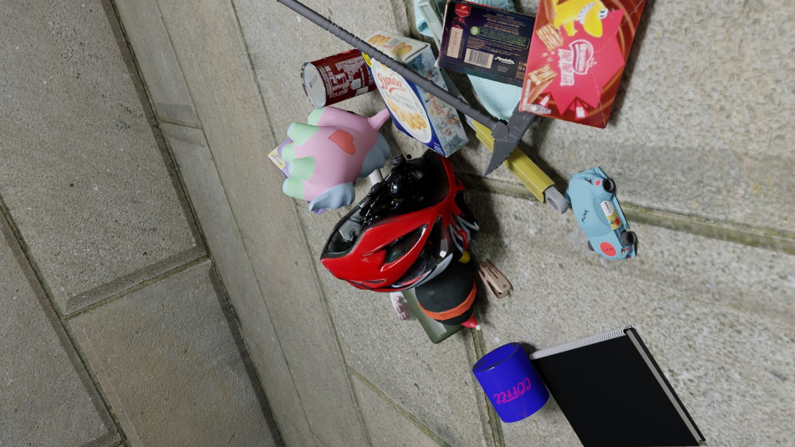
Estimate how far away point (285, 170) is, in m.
1.134
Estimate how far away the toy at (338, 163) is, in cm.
86.9
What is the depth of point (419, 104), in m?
0.729
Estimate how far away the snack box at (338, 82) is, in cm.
85.2
